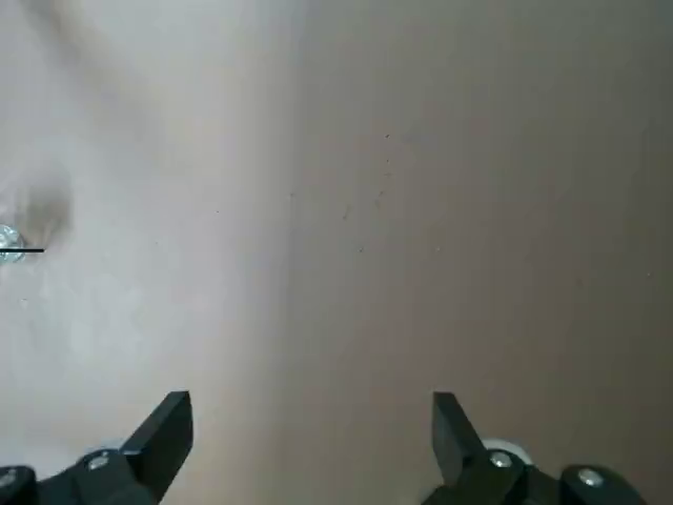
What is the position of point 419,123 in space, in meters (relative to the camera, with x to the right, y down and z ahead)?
(0.117, -0.189, 0.588)

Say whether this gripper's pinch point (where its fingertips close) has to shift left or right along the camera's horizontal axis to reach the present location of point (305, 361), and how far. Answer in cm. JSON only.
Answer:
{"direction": "left", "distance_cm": 4.2}

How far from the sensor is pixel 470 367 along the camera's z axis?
0.62 metres

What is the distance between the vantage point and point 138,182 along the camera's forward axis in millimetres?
617

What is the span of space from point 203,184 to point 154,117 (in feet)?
0.41

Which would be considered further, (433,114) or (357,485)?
(357,485)

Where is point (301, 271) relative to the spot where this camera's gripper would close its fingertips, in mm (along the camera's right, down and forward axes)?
(-47, -28, 462)

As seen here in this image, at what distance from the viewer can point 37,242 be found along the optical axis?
24.98 inches

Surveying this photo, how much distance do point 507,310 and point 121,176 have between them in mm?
618

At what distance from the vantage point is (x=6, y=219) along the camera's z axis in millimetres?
633

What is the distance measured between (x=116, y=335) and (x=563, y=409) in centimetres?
70.3

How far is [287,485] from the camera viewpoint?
65.0 cm

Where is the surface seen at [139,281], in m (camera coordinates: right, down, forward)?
(-0.309, 0.042, 0.632)

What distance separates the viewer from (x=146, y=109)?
23.86 inches

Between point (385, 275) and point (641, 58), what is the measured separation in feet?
1.53

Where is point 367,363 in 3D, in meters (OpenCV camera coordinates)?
(0.045, 0.167, 0.625)

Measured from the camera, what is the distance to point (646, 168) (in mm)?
576

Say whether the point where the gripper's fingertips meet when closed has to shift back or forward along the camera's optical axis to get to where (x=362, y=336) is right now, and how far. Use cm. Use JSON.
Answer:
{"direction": "forward", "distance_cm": 46.6}

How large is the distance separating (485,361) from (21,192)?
76.1cm

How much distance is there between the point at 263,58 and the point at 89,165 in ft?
1.02

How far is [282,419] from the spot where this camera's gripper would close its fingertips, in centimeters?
53.2

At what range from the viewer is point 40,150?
62.0 centimetres

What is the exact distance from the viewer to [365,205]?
23.74 inches

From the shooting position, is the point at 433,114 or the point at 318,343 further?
the point at 318,343

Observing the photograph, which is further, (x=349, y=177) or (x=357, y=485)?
(x=357, y=485)
